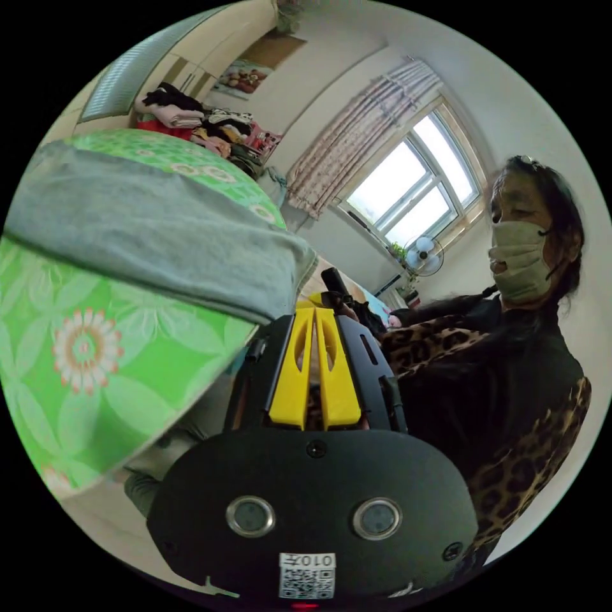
Query: In terms of distance to the camera, which is greater: the spot at pixel <388, 238> or the spot at pixel <336, 201>?
Result: spot at pixel <388, 238>
Query: In terms of distance to the camera, which is greater: the spot at pixel <167, 323> or the spot at pixel <298, 224>?
Result: spot at pixel <298, 224>
Query: In terms of distance to the camera, which is greater: the spot at pixel <368, 180> or the spot at pixel <200, 327>?
Result: spot at pixel <368, 180>
Query: quick q: the spot at pixel <366, 185> under 5 m from the cam?
Result: Yes.
Query: distance from the spot at pixel <368, 180> to the spot at pixel <366, 185> in m? Digits only.
Result: 0.08
